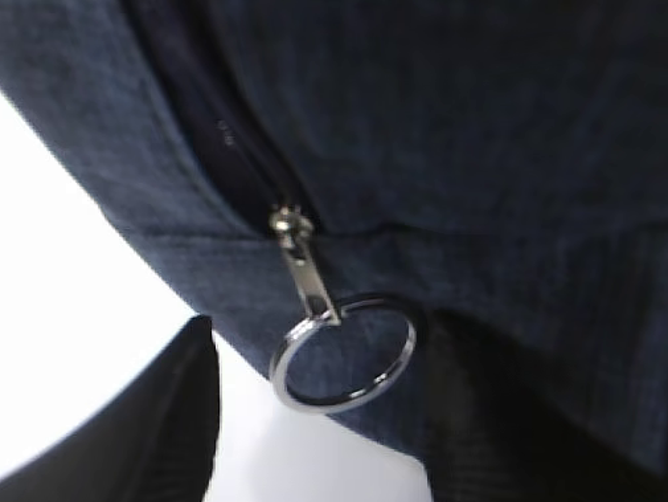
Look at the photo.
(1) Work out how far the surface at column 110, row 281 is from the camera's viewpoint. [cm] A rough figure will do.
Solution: About 24 centimeters.
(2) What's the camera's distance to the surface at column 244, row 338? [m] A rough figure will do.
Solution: About 0.13 meters.
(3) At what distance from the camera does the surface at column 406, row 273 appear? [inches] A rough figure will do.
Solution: About 4 inches.
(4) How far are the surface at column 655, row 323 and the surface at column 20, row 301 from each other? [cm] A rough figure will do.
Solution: About 23 centimeters.
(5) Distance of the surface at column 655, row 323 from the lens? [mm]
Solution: About 90 millimeters.
